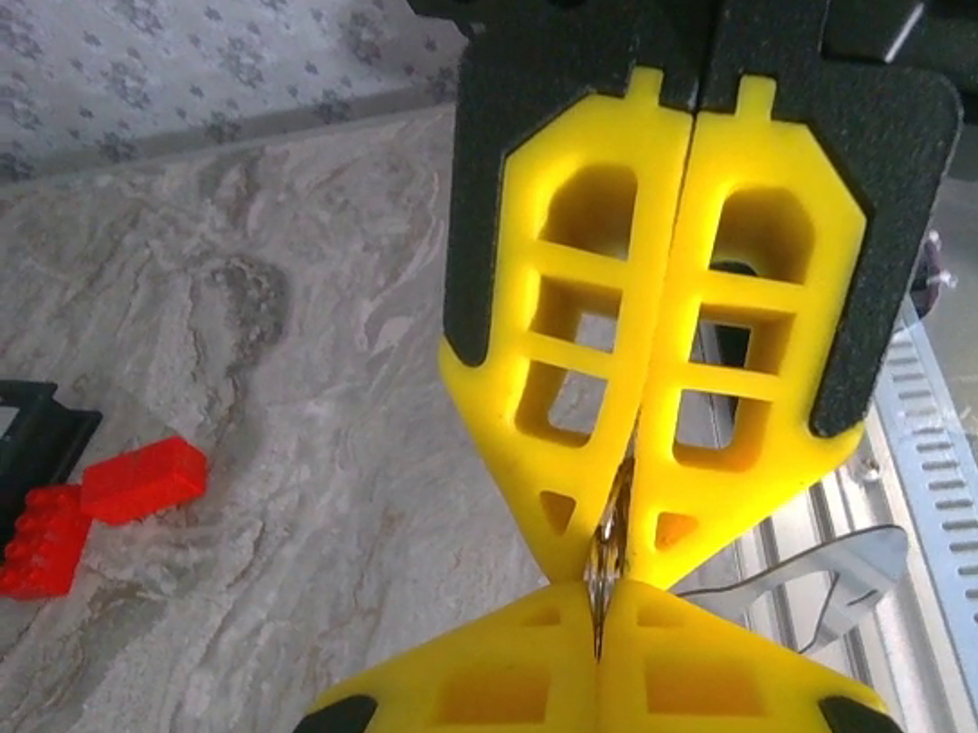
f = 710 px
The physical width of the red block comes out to 39mm.
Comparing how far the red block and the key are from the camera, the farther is the red block.
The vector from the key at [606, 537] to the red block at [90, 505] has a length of 434mm.
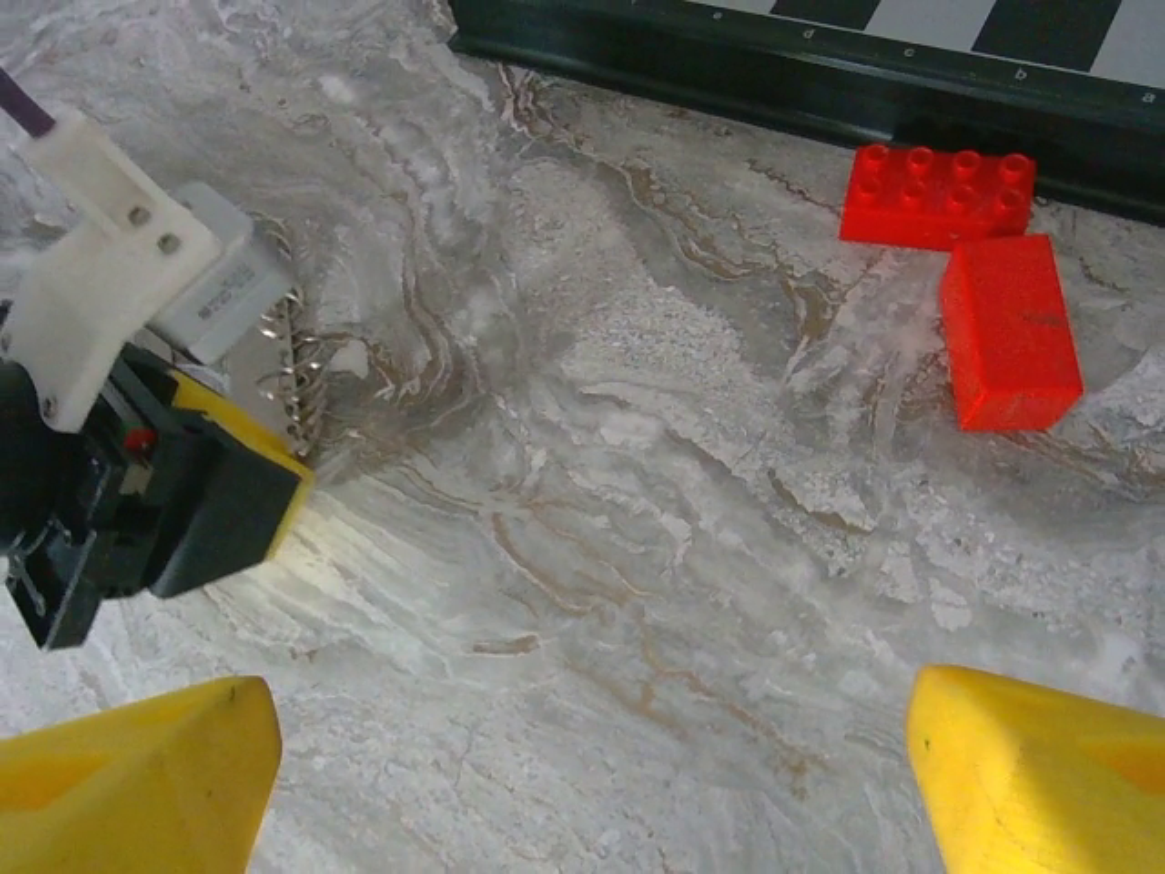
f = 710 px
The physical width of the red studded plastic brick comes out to 36mm.
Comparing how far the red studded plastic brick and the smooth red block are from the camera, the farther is the red studded plastic brick.
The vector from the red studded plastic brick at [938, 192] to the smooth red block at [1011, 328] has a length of 68mm.
